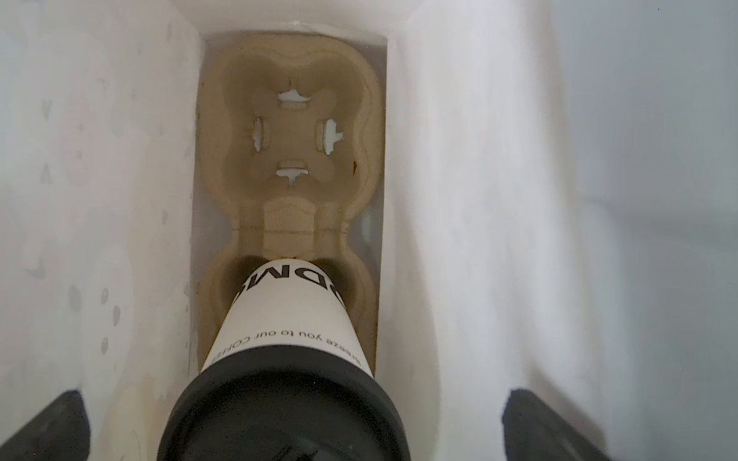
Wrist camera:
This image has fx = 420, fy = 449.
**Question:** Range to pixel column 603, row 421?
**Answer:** 0.097 m.

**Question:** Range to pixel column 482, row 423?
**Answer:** 0.147 m.

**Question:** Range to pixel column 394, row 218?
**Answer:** 0.214 m.

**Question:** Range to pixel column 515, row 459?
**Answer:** 0.104 m.

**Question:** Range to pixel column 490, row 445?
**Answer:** 0.141 m.

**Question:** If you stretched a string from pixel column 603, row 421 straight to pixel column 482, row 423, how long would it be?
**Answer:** 0.055 m.

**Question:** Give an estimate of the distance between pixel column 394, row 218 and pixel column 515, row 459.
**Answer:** 0.123 m.

